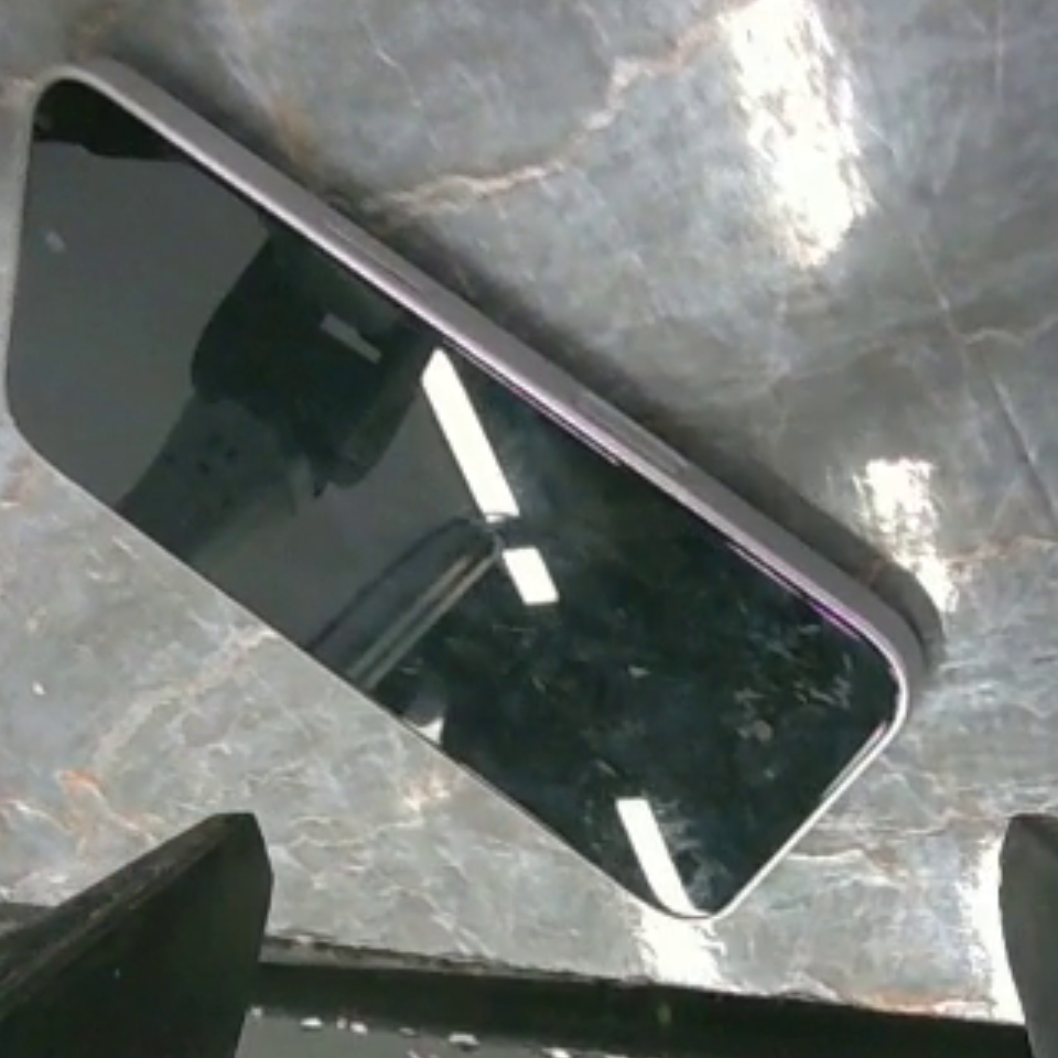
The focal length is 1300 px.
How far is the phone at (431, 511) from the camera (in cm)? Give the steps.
Physical span ≈ 14.3 cm
Endpoints: (24, 217), (828, 798)
Span in pixels = sqrt((828 - 24)^2 + (798 - 217)^2) = 992 px
Distance = focal length * physical span / span in pixels = 1300 * 14.3 / 992 = 18.7 cm
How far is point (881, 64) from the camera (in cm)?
13.6
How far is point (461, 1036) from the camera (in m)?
0.26
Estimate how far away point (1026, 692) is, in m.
0.17
